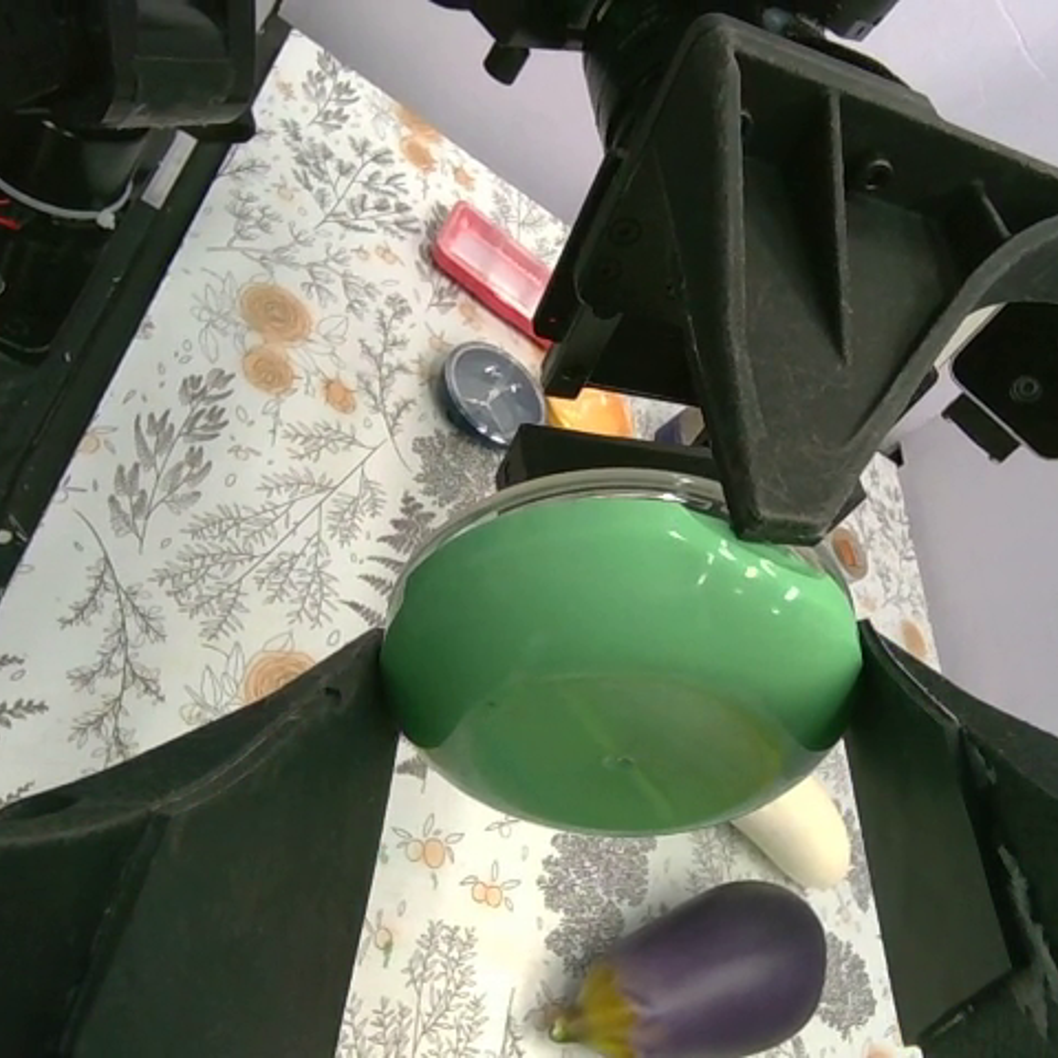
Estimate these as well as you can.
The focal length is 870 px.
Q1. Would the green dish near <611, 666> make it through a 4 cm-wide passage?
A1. No

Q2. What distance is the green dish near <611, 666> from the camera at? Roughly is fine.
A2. 11 cm

